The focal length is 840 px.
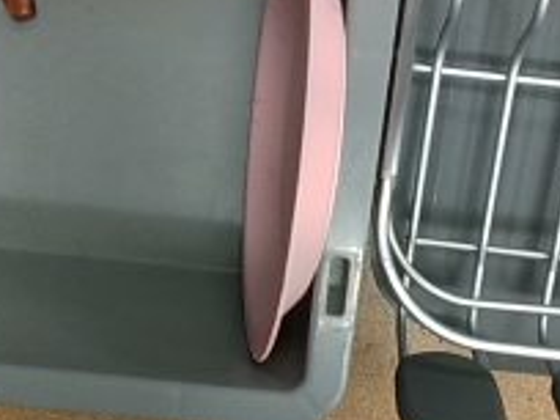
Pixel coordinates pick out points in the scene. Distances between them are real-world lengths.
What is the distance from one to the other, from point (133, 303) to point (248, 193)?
71 mm

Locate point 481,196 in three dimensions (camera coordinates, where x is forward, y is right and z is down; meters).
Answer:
(0.370, 0.090, -0.006)

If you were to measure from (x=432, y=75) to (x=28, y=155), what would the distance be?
19.0 centimetres

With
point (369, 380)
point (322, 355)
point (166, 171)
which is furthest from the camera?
point (369, 380)

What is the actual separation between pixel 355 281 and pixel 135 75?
163 millimetres

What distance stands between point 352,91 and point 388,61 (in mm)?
15

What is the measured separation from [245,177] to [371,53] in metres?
0.141

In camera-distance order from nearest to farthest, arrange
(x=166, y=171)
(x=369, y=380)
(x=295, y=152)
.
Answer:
(x=295, y=152), (x=166, y=171), (x=369, y=380)

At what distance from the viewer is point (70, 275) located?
15.11 inches

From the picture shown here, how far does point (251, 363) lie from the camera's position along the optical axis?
1.025 ft

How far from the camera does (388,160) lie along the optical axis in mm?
275

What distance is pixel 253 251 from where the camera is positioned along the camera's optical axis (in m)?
0.360

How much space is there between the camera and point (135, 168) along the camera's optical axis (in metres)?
0.397

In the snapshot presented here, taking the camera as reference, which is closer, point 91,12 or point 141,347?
point 141,347

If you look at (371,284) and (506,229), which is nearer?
(506,229)

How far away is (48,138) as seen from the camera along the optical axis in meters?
0.397

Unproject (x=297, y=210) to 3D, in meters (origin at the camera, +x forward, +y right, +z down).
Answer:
(0.238, 0.005, 0.000)

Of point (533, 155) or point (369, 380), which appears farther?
point (369, 380)

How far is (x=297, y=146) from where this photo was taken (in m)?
0.332

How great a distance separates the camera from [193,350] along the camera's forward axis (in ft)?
1.048

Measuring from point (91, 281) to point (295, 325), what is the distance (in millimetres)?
108

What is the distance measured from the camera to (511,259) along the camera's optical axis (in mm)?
377

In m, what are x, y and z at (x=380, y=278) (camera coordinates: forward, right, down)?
(0.358, 0.043, 0.030)
